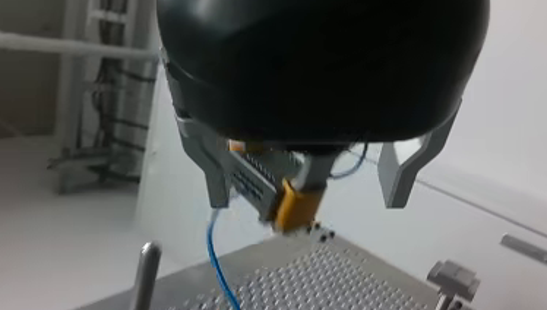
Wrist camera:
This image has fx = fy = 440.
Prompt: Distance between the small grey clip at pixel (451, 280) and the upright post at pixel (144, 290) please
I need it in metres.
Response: roughly 0.302 m

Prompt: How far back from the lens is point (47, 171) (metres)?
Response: roughly 2.149 m

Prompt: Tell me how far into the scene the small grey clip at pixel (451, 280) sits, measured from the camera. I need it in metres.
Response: roughly 0.428 m

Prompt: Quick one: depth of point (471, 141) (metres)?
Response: roughly 1.121 m

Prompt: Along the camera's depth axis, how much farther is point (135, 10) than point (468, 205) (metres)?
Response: roughly 0.944 m

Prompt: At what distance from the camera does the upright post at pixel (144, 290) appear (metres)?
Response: roughly 0.266 m

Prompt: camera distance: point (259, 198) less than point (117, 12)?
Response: yep

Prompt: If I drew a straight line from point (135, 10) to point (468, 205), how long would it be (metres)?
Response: roughly 1.597 m

